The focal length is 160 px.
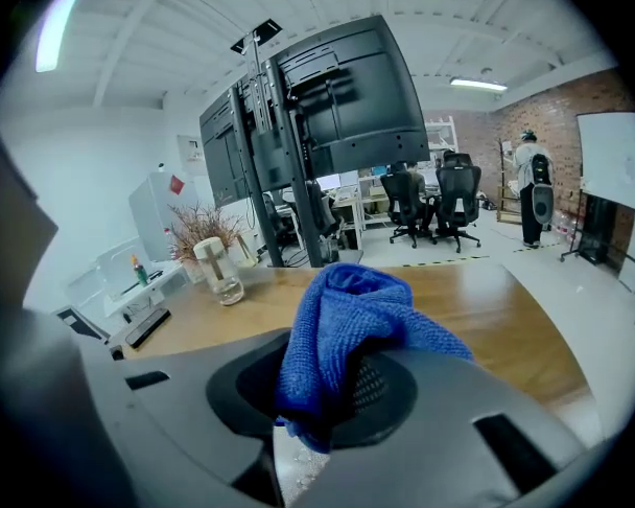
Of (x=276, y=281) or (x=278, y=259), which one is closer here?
(x=276, y=281)

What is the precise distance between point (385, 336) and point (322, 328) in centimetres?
3.7

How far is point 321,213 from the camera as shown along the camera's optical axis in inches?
72.44

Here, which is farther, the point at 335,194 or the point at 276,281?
the point at 335,194

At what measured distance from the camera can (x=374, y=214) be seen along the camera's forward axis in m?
3.032

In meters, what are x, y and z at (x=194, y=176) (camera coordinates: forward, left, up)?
(1.443, 1.416, 0.894)

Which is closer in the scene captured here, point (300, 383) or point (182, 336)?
point (300, 383)

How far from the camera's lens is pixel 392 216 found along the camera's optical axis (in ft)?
6.440

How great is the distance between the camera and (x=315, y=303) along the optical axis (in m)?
0.098

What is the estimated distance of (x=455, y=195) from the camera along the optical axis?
1.362 m

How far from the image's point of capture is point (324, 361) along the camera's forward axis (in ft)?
0.252

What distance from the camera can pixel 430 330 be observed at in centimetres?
7.0

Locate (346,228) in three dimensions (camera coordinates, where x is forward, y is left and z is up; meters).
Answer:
(2.367, -0.438, 0.391)

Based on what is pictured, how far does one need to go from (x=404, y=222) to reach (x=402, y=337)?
212.5 centimetres

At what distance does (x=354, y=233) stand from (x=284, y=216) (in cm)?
131.8

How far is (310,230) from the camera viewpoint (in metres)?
0.570

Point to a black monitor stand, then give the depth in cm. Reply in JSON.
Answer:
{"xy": [296, 169], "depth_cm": 49.0}

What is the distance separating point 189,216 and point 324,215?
1626 millimetres
